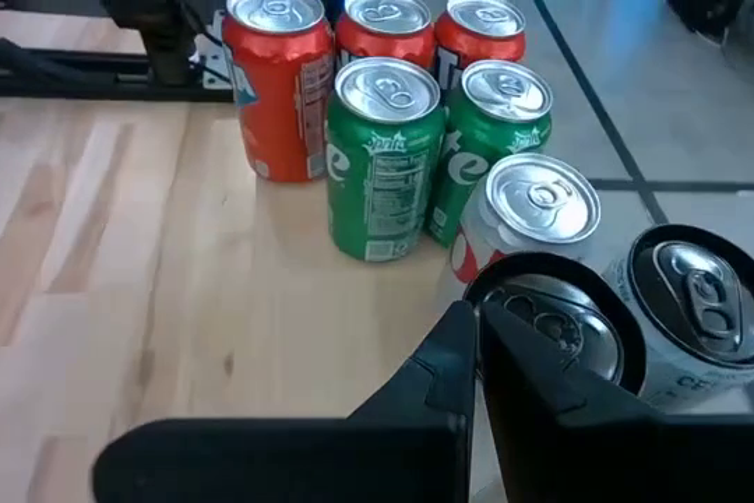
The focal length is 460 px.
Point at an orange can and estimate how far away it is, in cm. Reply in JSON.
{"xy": [384, 28], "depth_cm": 26.8}
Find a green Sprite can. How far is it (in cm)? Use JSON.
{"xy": [384, 113], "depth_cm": 22.3}
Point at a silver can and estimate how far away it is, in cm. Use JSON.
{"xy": [701, 295], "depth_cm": 14.4}
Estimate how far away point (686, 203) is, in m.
1.917
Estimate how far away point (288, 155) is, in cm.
31.2
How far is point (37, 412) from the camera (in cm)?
35.1
